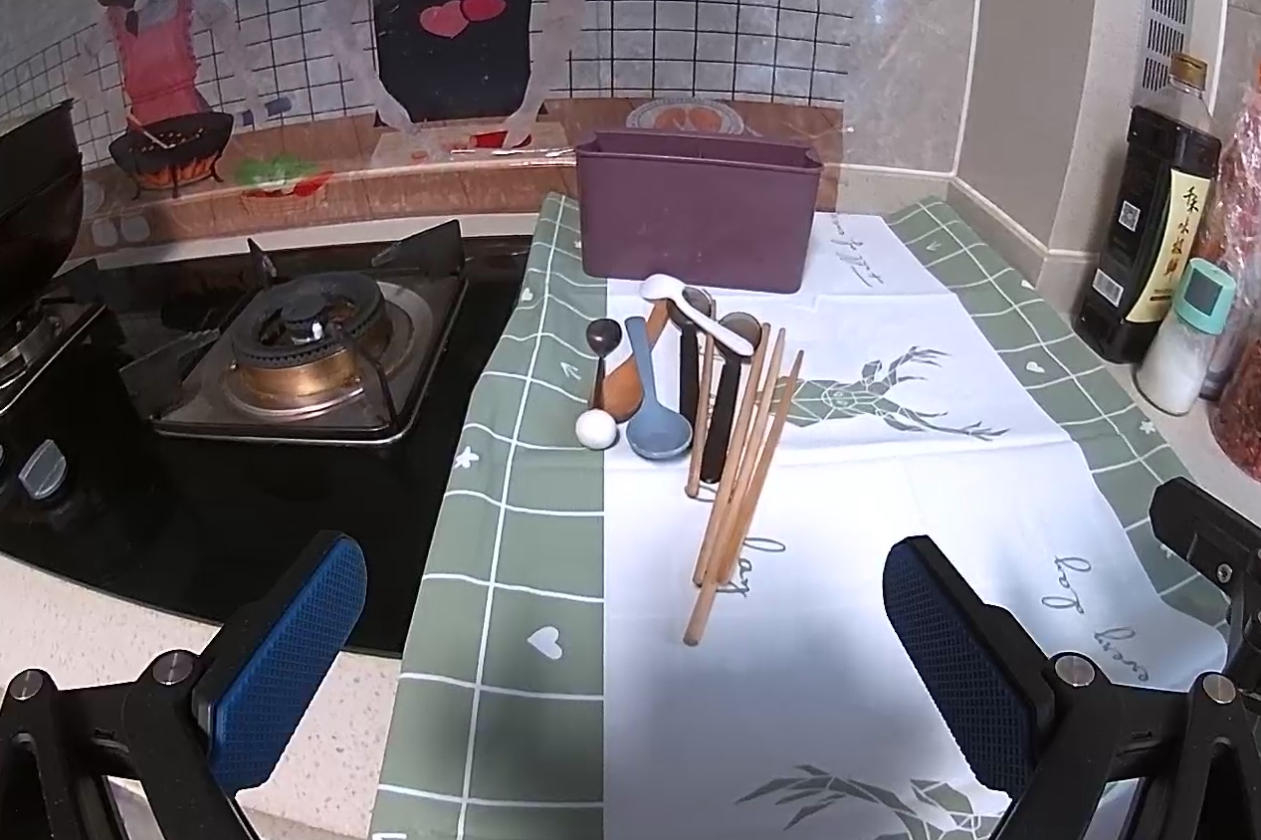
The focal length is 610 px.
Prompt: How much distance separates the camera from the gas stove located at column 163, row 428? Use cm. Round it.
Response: Depth: 32 centimeters.

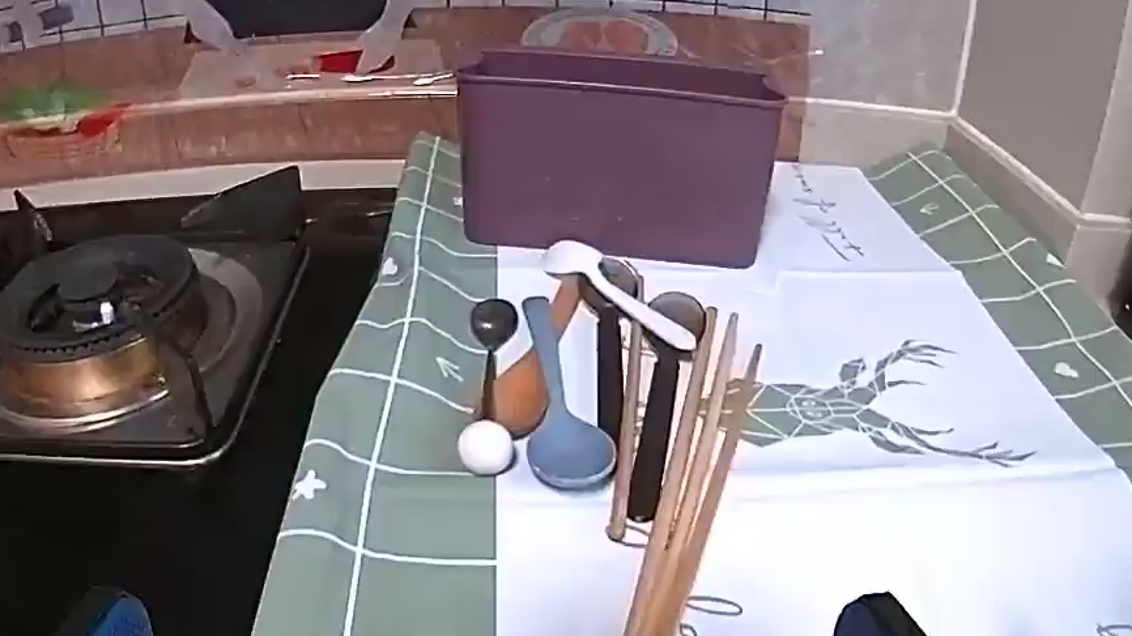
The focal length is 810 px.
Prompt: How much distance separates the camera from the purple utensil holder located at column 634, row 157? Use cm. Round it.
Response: Depth: 44 centimeters.

